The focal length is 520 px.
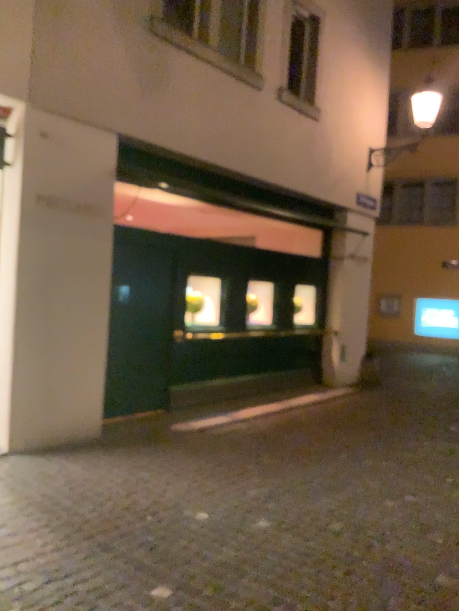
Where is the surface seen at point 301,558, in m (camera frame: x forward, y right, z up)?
(3.02, 0.42, -1.52)

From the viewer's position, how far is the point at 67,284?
4883 mm

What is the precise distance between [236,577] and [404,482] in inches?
82.6

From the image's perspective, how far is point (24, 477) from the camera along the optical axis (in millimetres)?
4094

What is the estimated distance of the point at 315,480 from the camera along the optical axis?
4344 millimetres

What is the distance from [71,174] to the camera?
491cm

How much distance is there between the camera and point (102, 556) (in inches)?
119

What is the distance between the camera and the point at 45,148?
4.84m

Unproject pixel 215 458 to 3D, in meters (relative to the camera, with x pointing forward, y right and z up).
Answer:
(4.82, -0.12, -1.49)

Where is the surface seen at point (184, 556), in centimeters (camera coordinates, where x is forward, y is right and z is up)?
(303, -26, -151)

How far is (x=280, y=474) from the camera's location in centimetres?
445

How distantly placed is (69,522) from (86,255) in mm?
2487

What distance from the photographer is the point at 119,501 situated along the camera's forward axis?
3781mm

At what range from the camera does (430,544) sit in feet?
10.8
